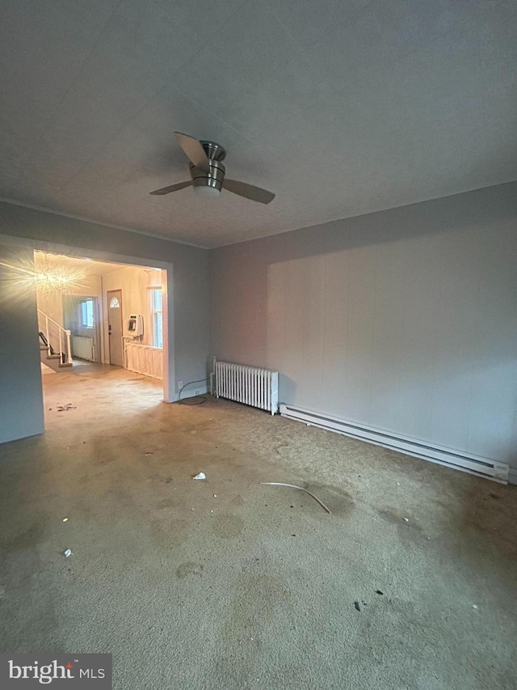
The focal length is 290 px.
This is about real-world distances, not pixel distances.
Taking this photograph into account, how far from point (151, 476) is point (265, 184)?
2.83 meters

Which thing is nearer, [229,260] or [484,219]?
[484,219]

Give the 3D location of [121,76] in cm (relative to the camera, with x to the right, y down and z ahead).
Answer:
(-69, -135, 146)

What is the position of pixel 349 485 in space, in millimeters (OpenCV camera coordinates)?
(788, 1219, 2518)

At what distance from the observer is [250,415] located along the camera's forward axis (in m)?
4.26

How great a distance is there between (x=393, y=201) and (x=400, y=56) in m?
1.81

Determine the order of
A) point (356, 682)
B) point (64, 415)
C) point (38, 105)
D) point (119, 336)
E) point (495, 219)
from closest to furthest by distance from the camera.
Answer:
point (356, 682), point (38, 105), point (495, 219), point (64, 415), point (119, 336)

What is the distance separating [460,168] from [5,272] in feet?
14.7

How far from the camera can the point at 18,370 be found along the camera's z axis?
10.9ft

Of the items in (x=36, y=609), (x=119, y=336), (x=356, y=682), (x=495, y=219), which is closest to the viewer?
(x=356, y=682)

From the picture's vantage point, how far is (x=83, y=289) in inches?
333

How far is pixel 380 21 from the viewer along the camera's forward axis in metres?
1.18

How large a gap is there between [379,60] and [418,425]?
301 cm

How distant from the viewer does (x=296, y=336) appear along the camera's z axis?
4.08m

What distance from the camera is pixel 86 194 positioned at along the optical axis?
290cm

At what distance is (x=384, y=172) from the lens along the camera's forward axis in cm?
240

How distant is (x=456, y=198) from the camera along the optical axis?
9.01ft

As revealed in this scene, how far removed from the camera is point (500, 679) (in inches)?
45.9

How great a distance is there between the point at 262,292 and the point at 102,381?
428 centimetres

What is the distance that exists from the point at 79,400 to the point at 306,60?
5375mm

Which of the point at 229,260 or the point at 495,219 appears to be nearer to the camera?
the point at 495,219

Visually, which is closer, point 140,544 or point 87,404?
point 140,544

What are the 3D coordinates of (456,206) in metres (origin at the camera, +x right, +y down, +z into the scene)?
(1.88, -1.31, 2.75)
